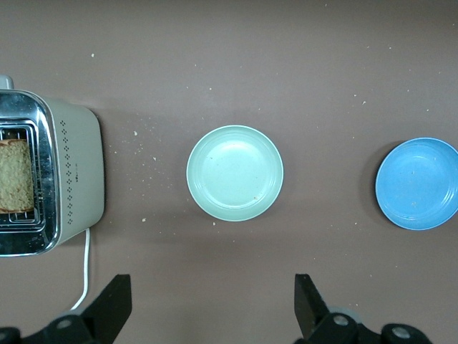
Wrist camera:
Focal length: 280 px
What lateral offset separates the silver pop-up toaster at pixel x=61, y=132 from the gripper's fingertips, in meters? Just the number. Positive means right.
-0.252
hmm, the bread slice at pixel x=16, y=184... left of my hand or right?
left
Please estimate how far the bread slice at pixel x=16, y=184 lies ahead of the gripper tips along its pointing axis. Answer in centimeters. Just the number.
23.6
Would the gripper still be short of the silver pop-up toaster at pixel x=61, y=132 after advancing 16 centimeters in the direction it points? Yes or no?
yes
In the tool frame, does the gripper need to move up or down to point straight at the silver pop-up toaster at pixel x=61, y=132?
up
